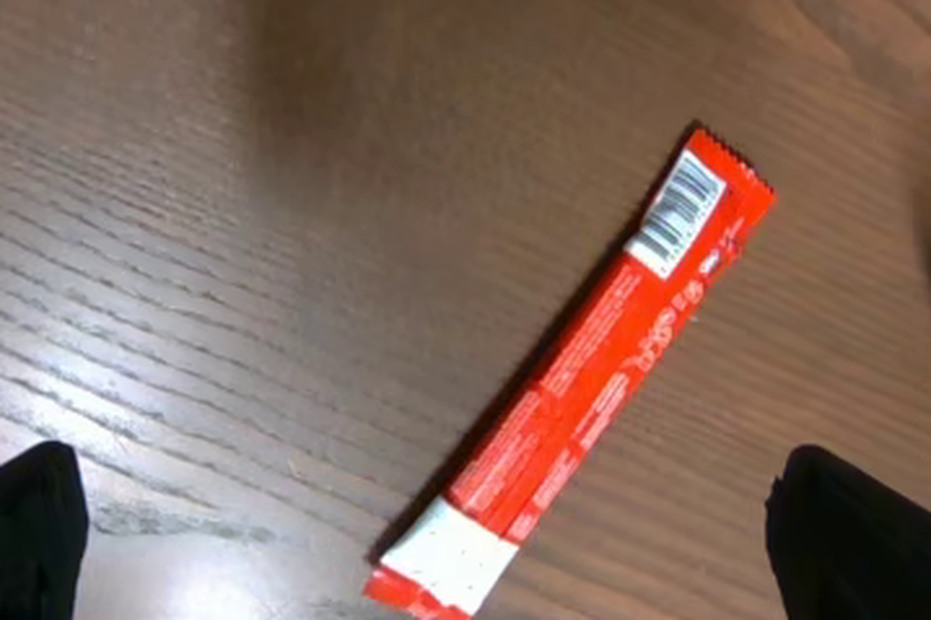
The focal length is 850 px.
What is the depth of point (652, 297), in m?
0.230
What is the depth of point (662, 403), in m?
0.245
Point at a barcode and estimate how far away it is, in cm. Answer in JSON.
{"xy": [693, 190], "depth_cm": 23.0}
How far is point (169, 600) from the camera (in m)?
0.228
